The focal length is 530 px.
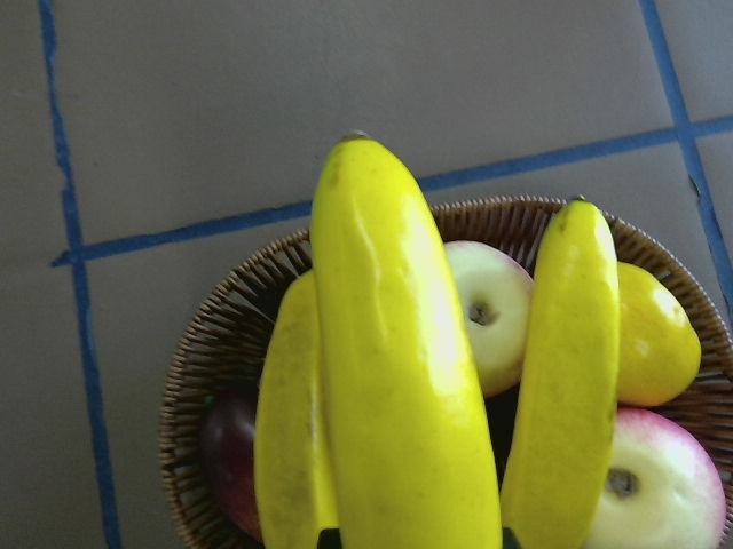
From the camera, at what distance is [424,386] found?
120 millimetres

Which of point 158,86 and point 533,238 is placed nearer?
point 533,238

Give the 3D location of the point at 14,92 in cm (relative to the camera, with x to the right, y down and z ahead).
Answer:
(-24.2, -12.4, 36.0)

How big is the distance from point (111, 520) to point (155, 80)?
28.5 cm

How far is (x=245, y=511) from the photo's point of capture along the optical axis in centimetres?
26.8

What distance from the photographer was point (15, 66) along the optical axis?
36.2cm

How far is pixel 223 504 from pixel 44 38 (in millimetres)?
332

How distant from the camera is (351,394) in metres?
0.125

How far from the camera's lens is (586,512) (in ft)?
0.707

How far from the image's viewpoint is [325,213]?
0.143 m

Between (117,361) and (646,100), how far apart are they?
0.381 meters

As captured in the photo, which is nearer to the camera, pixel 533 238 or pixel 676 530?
pixel 676 530

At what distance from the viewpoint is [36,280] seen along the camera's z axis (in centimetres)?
34.4

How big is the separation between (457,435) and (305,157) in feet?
0.860

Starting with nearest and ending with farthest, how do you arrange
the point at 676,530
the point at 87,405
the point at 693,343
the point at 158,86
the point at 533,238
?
the point at 676,530 → the point at 693,343 → the point at 533,238 → the point at 87,405 → the point at 158,86

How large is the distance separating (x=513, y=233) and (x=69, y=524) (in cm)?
32.2

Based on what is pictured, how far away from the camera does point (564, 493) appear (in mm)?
214

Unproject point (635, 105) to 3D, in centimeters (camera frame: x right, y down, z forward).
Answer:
(17.4, -10.9, 34.4)

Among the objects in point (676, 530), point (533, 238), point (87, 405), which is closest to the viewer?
point (676, 530)

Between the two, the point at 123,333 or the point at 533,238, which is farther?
the point at 123,333

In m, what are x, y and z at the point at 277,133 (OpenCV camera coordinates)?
(-0.060, -0.092, 0.351)

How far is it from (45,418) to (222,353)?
12.9 cm

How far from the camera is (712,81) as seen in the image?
34.4 cm
